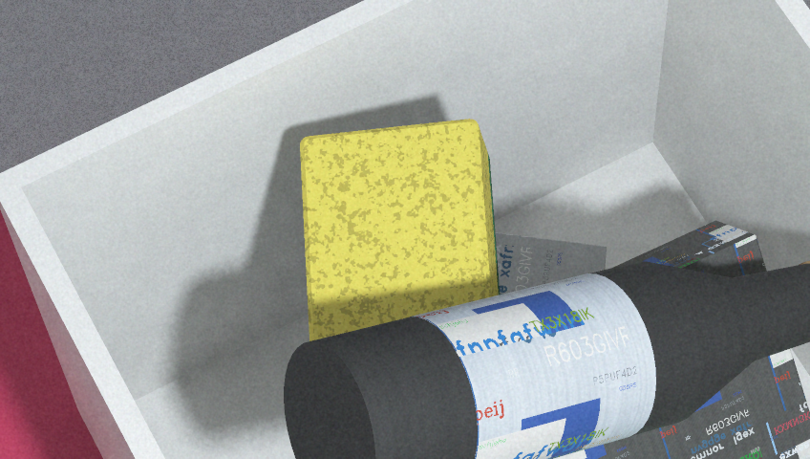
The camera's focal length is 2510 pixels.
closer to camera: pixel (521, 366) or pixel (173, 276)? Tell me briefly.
Pixel (521, 366), by the look of it.
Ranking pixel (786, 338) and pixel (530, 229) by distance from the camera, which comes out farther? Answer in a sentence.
The farther one is pixel (530, 229).
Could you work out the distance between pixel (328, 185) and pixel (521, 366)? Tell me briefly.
Approximately 0.133 m.
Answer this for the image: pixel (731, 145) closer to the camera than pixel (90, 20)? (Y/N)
Y.
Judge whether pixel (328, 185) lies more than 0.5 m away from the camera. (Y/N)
Y.
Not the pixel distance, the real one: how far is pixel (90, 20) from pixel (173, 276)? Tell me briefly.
1.173 m
